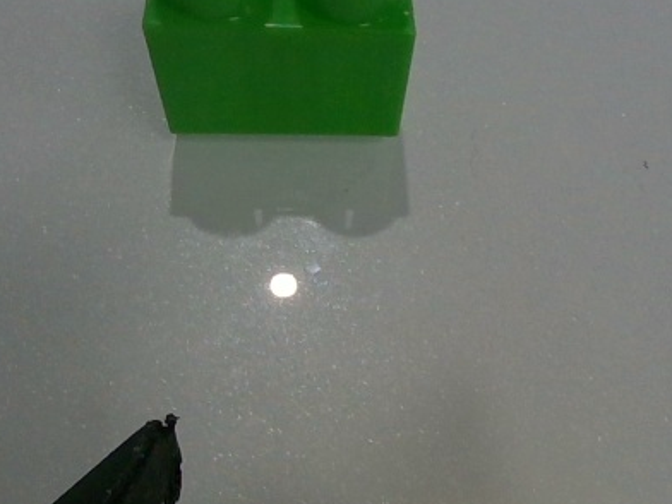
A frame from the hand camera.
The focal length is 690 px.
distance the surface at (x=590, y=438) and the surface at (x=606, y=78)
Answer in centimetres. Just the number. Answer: 11.9
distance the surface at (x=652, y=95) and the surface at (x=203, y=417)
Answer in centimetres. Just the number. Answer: 16.6
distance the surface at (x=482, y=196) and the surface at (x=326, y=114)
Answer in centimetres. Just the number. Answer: 4.8
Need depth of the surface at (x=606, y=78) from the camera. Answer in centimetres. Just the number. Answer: 21.4
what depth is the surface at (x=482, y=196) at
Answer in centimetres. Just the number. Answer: 18.7
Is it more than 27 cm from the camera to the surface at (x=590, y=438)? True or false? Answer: False
